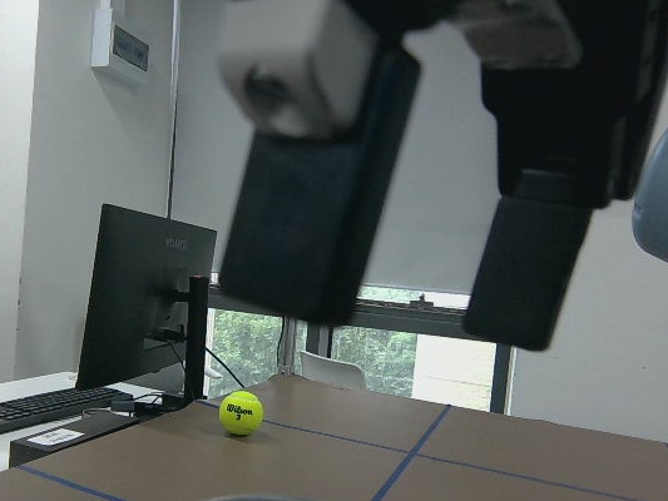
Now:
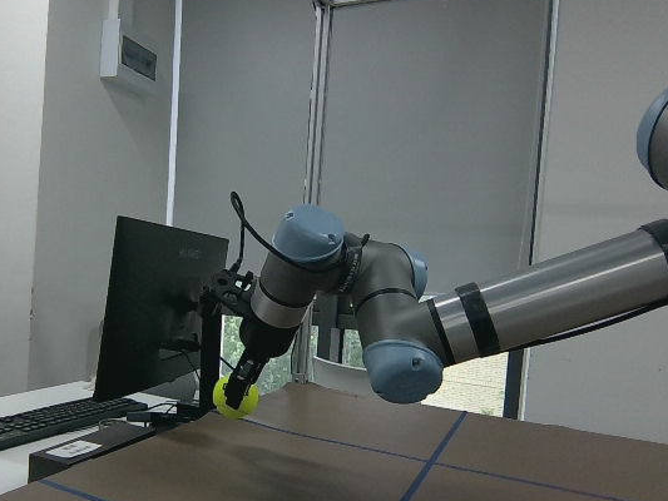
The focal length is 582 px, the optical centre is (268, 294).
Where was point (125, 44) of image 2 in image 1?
[117, 34]
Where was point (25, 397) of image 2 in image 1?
[9, 386]
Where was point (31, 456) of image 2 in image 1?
[12, 443]
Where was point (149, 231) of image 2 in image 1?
[135, 219]
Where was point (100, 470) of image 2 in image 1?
[80, 457]
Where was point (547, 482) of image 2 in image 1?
[526, 475]
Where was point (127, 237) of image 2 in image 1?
[112, 225]
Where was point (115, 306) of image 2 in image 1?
[100, 294]
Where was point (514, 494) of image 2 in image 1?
[493, 485]
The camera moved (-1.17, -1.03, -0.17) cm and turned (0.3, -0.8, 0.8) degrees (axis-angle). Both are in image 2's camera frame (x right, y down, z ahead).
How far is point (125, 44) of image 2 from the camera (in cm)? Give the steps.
Same point in image 1: (117, 34)
Lens distortion: small
Corrected for the turn = (117, 34) rotated by (-0.3, 0.8, -0.8) degrees = (122, 41)
Shift in x = 122 - 125 = -3 px, too small to triangulate
Depth by eye ≈ 253.5 cm
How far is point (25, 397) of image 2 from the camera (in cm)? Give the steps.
Same point in image 1: (9, 386)
Lens distortion: small
Corrected for the turn = (9, 386) rotated by (-0.3, 0.8, -0.8) degrees = (20, 392)
Shift in x = 20 - 25 = -5 px, too small to triangulate
Depth by eye ≈ 149.1 cm
